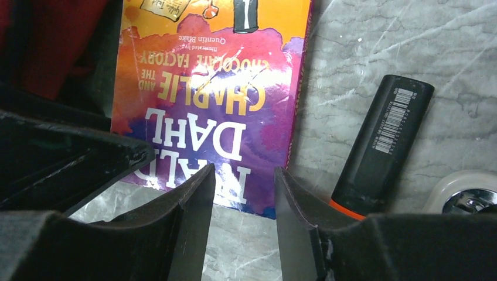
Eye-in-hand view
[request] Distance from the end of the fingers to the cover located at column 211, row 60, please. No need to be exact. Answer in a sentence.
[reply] The distance from the fingertips to the cover located at column 211, row 60 is 3 in.
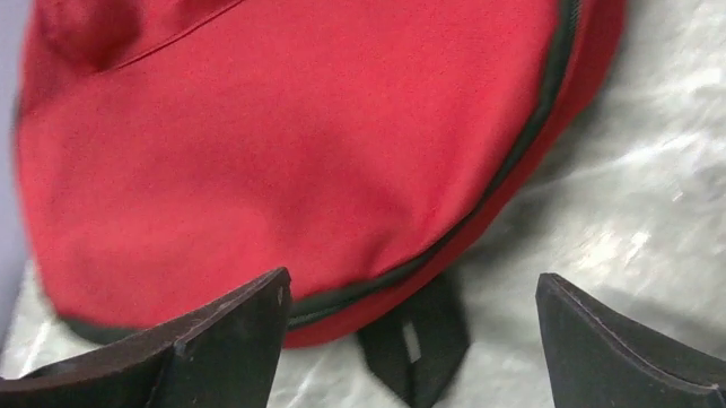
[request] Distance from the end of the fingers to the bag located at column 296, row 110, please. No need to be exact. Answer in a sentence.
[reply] The distance from the fingertips to the bag located at column 296, row 110 is 4 in.
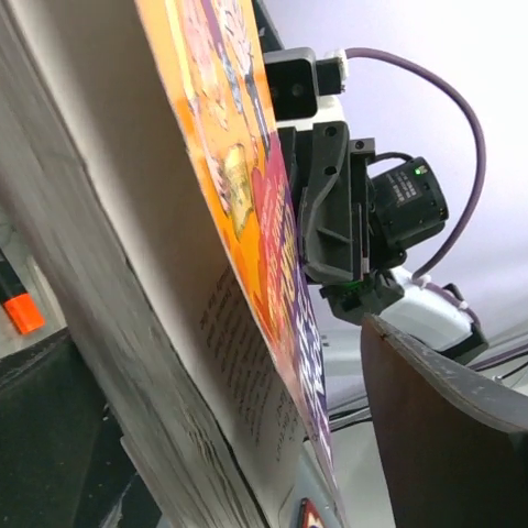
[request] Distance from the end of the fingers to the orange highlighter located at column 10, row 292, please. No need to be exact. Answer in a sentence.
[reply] The distance from the fingertips to the orange highlighter located at column 10, row 292 is 13 in.
